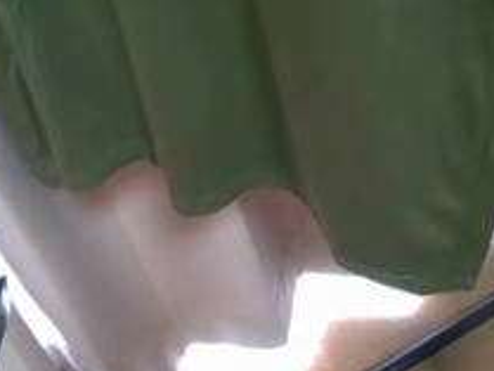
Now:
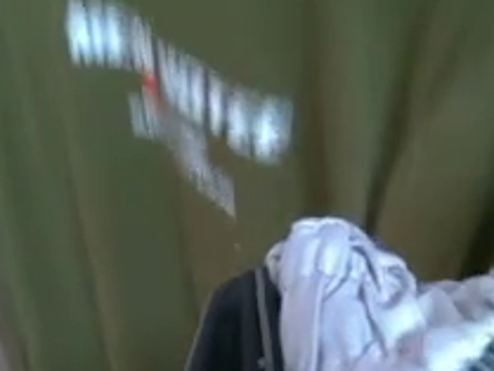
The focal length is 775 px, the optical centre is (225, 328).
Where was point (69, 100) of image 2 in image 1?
out of view
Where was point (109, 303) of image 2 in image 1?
out of view
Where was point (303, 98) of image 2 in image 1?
out of view
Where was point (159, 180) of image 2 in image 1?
out of view
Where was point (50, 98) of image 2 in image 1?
out of view
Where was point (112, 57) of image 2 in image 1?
out of view
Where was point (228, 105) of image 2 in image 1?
out of view
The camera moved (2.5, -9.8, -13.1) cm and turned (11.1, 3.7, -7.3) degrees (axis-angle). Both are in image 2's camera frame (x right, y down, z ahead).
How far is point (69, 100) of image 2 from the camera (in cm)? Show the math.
Match in image 1: out of view, so can't triangulate
Depth by eye ~ 43.2 cm
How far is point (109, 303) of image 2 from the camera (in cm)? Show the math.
Match in image 1: out of view, so can't triangulate
Depth by eye ~ 52.4 cm
